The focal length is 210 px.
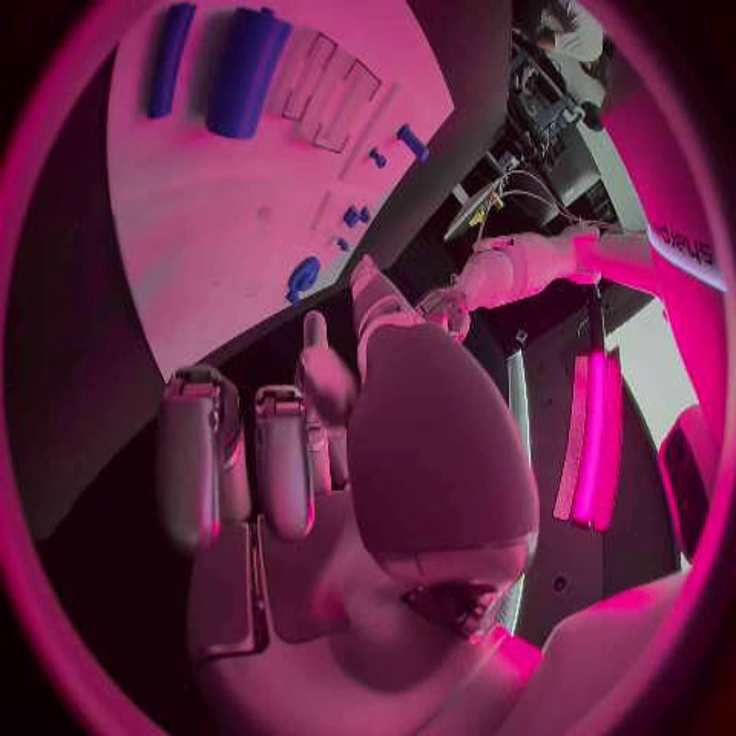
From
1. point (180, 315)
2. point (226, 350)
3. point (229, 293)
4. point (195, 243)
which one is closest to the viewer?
point (195, 243)

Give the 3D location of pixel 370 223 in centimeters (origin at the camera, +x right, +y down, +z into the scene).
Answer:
(1.4, -22.8, 36.7)

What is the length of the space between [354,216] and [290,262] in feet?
0.351

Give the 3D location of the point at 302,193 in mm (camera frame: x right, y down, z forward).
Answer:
(-65, -150, 186)

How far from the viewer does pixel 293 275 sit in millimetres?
299

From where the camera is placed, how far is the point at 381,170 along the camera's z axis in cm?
24.2

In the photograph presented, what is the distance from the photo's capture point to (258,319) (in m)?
0.324

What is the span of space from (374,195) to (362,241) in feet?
0.429

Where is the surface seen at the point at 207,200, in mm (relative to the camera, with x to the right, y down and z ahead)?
(-119, -103, 110)

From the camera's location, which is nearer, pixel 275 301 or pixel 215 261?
pixel 215 261

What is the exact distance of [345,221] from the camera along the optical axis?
270mm

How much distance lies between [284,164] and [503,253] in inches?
15.14

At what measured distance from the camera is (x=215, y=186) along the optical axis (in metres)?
0.107

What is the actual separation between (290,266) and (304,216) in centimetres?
7.6

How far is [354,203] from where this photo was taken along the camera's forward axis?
0.880 feet

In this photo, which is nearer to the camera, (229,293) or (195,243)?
(195,243)

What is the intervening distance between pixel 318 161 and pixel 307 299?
0.296 m

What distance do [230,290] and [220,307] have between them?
0.023 metres

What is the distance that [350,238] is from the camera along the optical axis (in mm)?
357

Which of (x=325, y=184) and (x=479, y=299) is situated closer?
(x=325, y=184)

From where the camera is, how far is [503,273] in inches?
12.27

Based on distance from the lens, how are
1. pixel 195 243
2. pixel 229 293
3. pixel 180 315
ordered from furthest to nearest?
pixel 229 293, pixel 180 315, pixel 195 243

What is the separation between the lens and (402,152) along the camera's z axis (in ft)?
0.768
